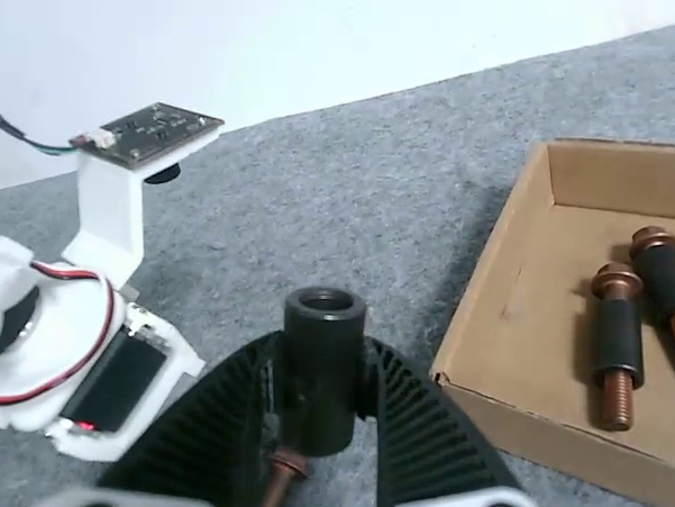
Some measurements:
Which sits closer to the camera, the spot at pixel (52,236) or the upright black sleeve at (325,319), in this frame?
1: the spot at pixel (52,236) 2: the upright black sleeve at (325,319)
2
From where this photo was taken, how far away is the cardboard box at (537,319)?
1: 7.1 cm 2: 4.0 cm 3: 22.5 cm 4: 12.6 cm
3
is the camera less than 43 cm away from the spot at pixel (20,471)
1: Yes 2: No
1
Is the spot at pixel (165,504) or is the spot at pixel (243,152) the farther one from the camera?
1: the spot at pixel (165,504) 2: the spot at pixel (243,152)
2
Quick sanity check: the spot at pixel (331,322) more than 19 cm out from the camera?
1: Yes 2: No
2
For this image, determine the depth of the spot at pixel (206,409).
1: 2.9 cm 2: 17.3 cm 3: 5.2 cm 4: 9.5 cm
4
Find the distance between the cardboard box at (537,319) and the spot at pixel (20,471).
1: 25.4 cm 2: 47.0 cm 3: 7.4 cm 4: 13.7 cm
1
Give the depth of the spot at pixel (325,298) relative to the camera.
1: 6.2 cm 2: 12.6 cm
2
